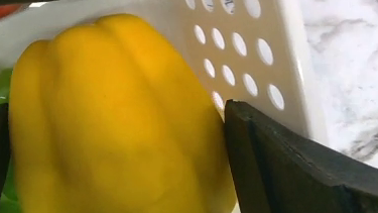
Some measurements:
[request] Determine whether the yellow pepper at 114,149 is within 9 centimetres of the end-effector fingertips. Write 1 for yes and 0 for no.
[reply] 1
